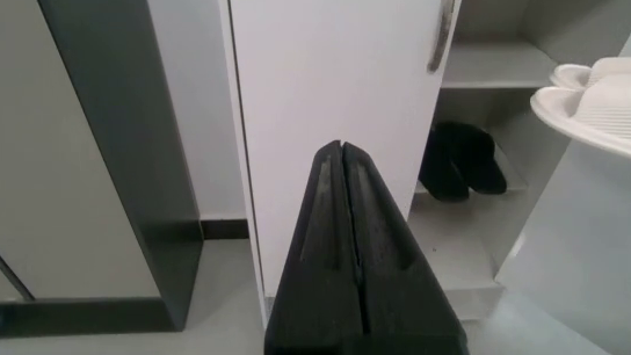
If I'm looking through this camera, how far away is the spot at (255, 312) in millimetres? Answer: 834mm
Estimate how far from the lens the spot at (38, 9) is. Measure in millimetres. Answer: 379mm
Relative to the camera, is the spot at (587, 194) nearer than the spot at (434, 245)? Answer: yes
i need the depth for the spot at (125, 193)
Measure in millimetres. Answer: 547mm
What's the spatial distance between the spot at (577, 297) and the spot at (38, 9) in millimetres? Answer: 862mm
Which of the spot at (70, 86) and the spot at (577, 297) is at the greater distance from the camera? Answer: the spot at (577, 297)
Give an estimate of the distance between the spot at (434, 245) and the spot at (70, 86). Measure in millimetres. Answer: 708mm
